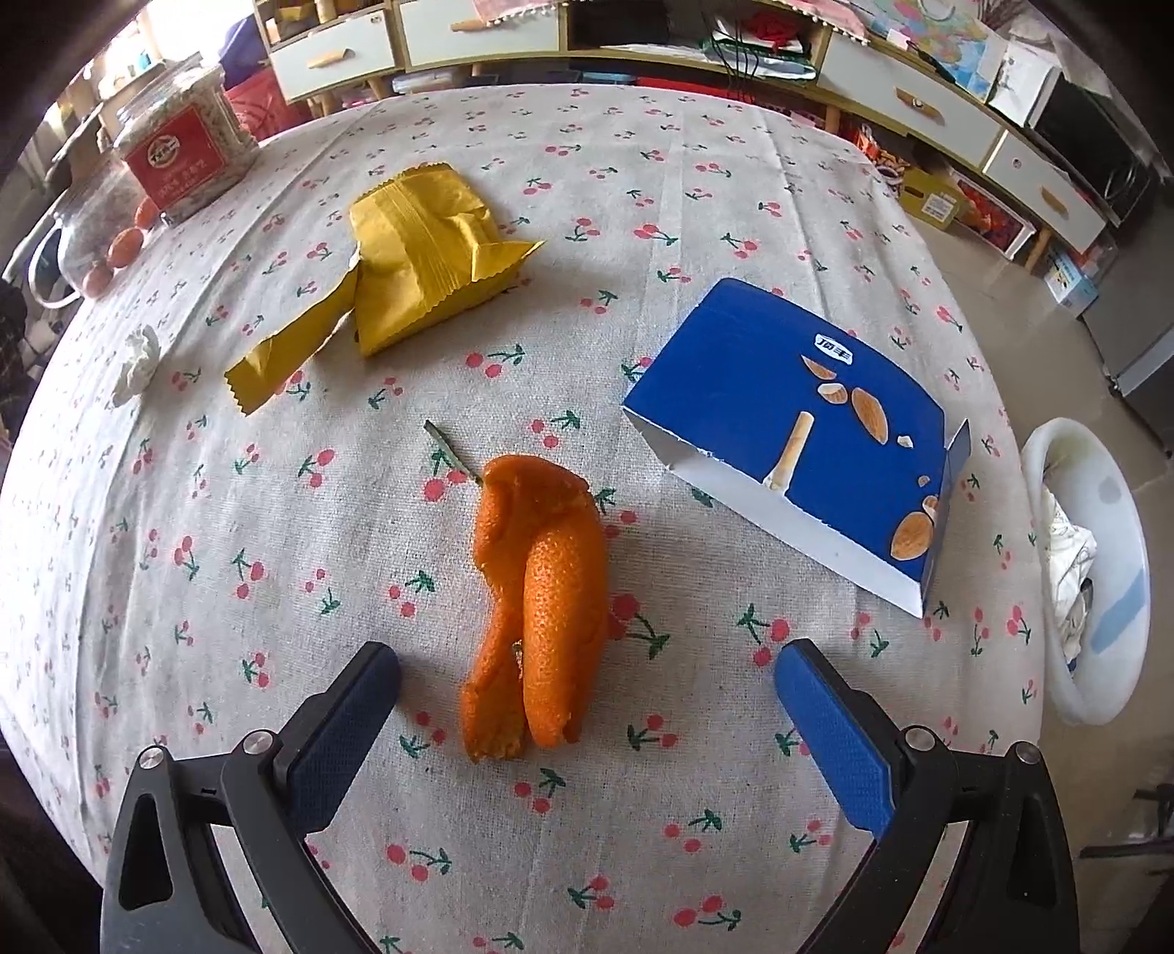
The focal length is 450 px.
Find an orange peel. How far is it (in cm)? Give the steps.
Pixel: (540, 551)
Edge pixels: (528, 726), (549, 461)
Apparent span = √((549 − 528)² + (726 − 461)²) = 266 px
Actual span ≈ 5.9 cm
Depth = focal length × actual span ÷ apparent span = 450 × 5.9 ÷ 266 = 10.0 cm
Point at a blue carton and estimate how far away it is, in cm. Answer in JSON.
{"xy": [780, 415], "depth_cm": 10.8}
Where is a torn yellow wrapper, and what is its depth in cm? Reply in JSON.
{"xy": [430, 256], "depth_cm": 13.5}
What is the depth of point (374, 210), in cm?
14.4
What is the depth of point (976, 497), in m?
0.127
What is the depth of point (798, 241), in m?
0.159
